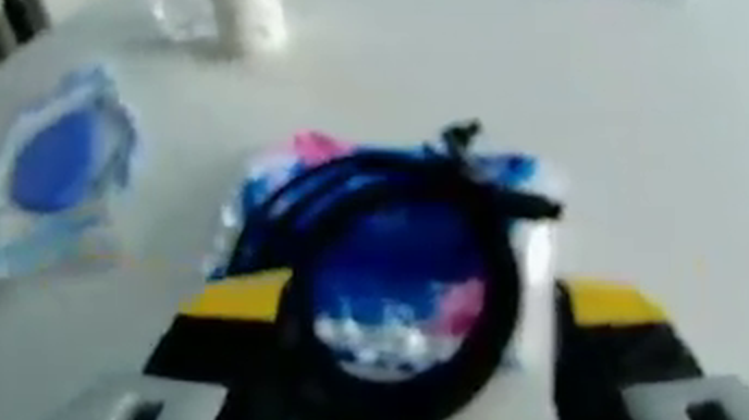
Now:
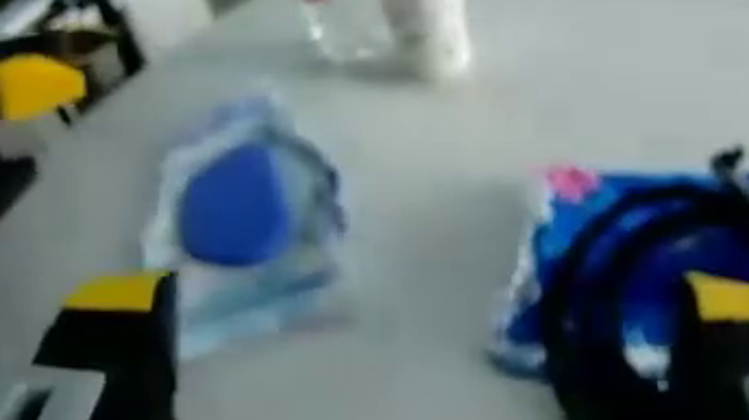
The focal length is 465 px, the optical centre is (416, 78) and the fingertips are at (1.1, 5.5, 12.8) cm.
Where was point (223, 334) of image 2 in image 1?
[12, 267]
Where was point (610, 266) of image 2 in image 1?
[295, 230]
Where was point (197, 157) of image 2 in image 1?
[37, 121]
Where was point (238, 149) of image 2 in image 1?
[71, 113]
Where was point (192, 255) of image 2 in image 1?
[16, 203]
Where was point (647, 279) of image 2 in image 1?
[346, 248]
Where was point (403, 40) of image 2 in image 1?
[221, 17]
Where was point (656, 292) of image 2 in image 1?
[352, 262]
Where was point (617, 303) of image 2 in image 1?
[311, 271]
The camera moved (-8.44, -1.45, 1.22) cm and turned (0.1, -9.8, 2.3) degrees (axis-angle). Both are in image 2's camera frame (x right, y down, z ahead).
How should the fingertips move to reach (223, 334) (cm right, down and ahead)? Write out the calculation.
Same point in image 1: (12, 267)
Lens distortion: too large to triangulate
Depth by eye ≈ 17.6 cm
Right of the camera ≈ -8.8 cm
Down from the camera ≈ 11.7 cm
Offset = (right, down, depth) - fingertips = (-8.8, 11.7, 17.6) - (1.1, 5.5, 12.8) = (-9.9, 6.2, 4.8) cm
Between the fingers? no
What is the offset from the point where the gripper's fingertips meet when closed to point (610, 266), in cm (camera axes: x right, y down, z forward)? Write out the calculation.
Same point in image 1: (295, 230)
Lens distortion: too large to triangulate
Depth by eye ≈ 15.9 cm
Right of the camera ≈ 7.6 cm
Down from the camera ≈ 7.3 cm
Offset = (right, down, depth) - fingertips = (7.6, 7.3, 15.9) - (1.1, 5.5, 12.8) = (6.5, 1.8, 3.1) cm
Between the fingers? no
